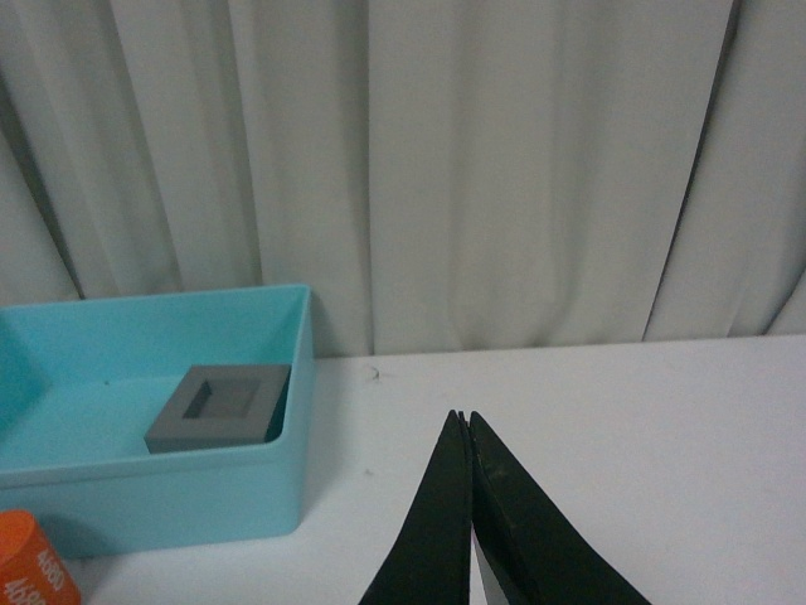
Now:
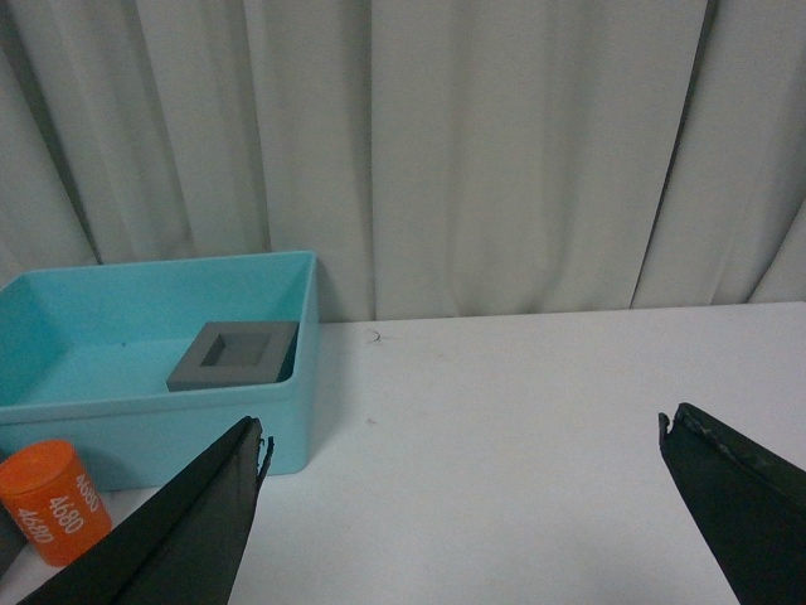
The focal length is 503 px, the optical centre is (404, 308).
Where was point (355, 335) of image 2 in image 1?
[352, 372]
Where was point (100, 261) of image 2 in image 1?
[80, 293]
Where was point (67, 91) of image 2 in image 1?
[43, 118]
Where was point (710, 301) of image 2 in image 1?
[727, 333]
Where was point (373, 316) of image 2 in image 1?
[371, 351]
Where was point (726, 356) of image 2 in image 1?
[748, 393]
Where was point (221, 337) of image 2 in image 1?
[206, 383]
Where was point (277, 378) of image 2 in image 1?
[266, 435]
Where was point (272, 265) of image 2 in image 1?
[264, 299]
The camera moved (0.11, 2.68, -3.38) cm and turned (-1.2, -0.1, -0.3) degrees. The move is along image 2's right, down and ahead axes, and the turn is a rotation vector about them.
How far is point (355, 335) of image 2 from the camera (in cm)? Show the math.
In image 1: (352, 372)
Lens distortion: small
Corrected for the turn = (352, 372) rotated by (1.2, 0.1, 0.3) degrees = (353, 361)
Shift in y = 361 - 335 = 26 px
Pixels from centre = 361 - 308 = 53 px
Depth = (focal length × move down - pixels from centre × move ahead) / shift = (503 × 2.68 - 53 × (-3.38)) / 26 = (1348.04 - (-179.14)) / 26 = 1527.18 / 26 = 58.7 cm
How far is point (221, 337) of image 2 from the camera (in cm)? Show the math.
In image 1: (206, 383)
Lens distortion: small
Corrected for the turn = (206, 383) rotated by (1.2, 0.1, 0.3) degrees = (207, 371)
Shift in y = 371 - 337 = 34 px
Pixels from centre = 371 - 308 = 63 px
Depth = (focal length × move down - pixels from centre × move ahead) / shift = (503 × 2.68 - 63 × (-3.38)) / 34 = (1348.04 - (-212.94)) / 34 = 1560.98 / 34 = 45.9 cm
